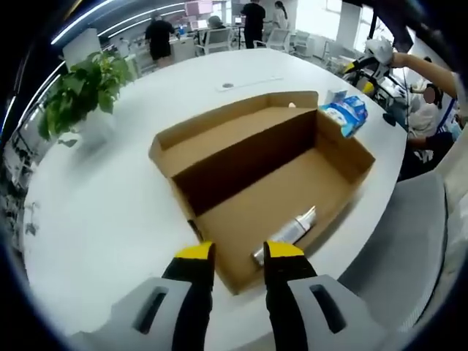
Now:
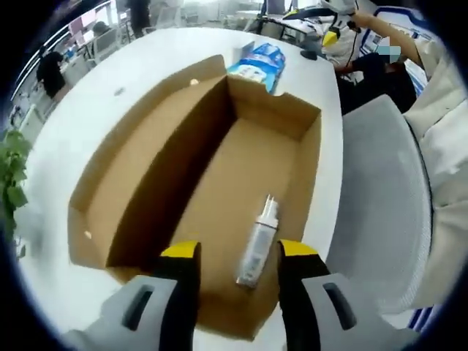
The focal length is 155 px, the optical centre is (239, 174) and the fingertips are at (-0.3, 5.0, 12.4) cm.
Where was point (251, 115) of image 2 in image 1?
[325, 149]
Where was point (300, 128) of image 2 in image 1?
[356, 172]
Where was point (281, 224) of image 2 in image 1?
[310, 231]
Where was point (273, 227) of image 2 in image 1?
[305, 229]
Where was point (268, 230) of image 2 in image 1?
[300, 229]
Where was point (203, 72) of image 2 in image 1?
[300, 100]
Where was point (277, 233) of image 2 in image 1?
[305, 235]
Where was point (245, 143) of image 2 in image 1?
[310, 167]
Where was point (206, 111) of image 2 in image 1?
[292, 129]
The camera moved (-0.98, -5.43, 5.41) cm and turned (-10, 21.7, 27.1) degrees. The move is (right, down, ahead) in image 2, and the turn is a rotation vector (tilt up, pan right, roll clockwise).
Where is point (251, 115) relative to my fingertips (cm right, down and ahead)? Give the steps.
Match in image 1: (325, 149)
Lens distortion: too large to triangulate
Depth by eye ≈ 25.6 cm
Right of the camera ≈ 2.0 cm
Down from the camera ≈ -10.3 cm
From the fingertips = (right, down, depth) - fingertips = (2.0, -10.3, 25.6) - (-0.3, 5.0, 12.4) = (2.3, -15.3, 13.2) cm
Between the fingers? no
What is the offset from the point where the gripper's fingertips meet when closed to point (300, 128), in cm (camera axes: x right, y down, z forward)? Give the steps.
Match in image 1: (356, 172)
Lens distortion: too large to triangulate
Depth by eye ≈ 23.6 cm
Right of the camera ≈ 10.2 cm
Down from the camera ≈ -7.6 cm
From the fingertips = (right, down, depth) - fingertips = (10.2, -7.6, 23.6) - (-0.3, 5.0, 12.4) = (10.5, -12.6, 11.2) cm
Between the fingers? no
